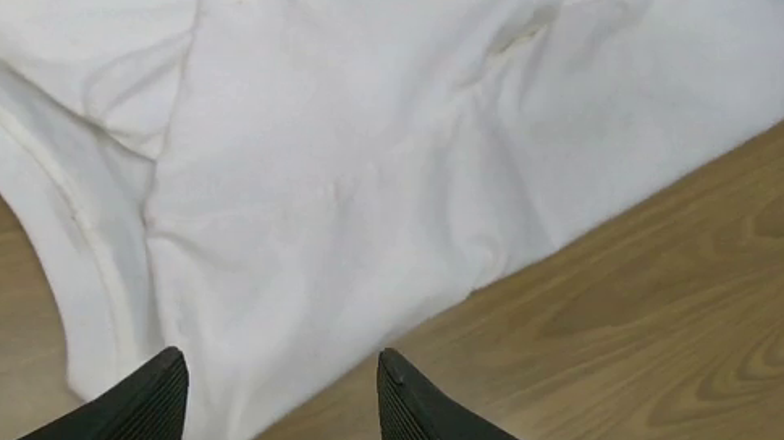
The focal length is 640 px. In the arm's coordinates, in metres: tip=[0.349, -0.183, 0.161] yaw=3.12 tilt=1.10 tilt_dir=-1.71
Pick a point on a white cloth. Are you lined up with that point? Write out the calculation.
White cloth: at (273, 122)
Going straight down, the gripper lands at: (220, 389)
Gap right in the image ~ 0.022 m
Gap up in the image ~ 0.129 m
Image right, in the arm's axes = (cos(yaw), sin(yaw)) = (cos(3.12), sin(3.12)) = (-1.000, 0.022)
Image up, in the arm's axes = (-sin(yaw), cos(yaw)) = (-0.022, -1.000)
Move = gap right * image right + gap up * image up = 0.022 * (-1.000, 0.022) + 0.129 * (-0.022, -1.000) = (-0.025, -0.129) m
Target = tip + move = (0.349, -0.183) + (-0.025, -0.129) = (0.324, -0.312) m
Length of the move = sqrt((-0.025)**2 + (-0.129)**2) = 0.131 m
Lined up (within 0.02 m)? 0.131 >= 0.02, so no
